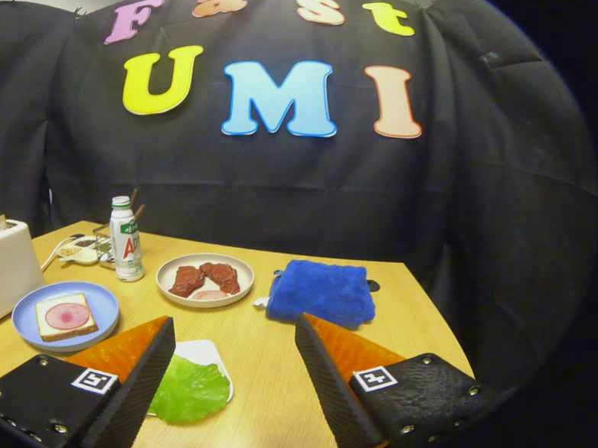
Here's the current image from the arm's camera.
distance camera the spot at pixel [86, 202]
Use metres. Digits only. 0.631
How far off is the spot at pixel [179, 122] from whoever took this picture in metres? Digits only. 0.556
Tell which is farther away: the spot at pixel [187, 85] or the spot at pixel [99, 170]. spot at pixel [99, 170]
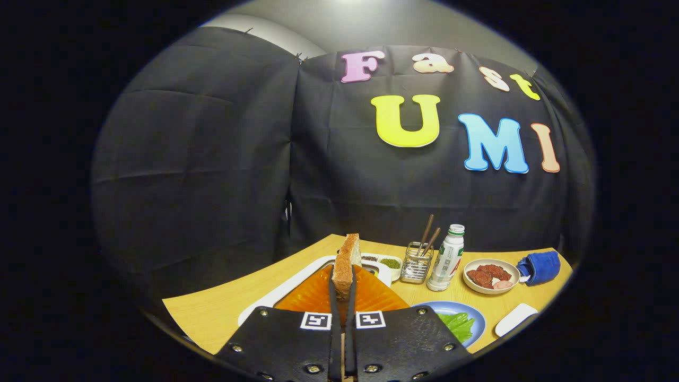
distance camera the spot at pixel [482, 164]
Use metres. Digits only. 0.535
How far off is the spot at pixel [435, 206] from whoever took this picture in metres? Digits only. 0.633
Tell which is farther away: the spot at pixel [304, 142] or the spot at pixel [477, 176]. spot at pixel [304, 142]
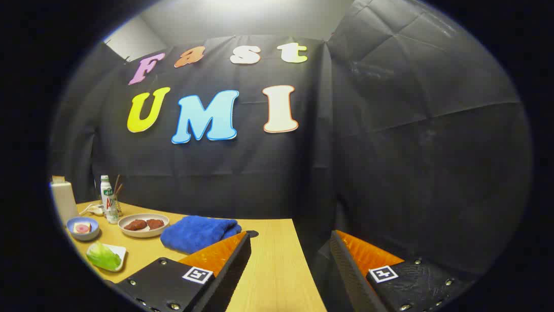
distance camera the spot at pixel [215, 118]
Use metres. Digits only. 0.581
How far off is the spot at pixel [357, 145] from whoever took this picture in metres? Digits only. 0.531
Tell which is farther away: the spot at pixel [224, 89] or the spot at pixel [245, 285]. spot at pixel [224, 89]
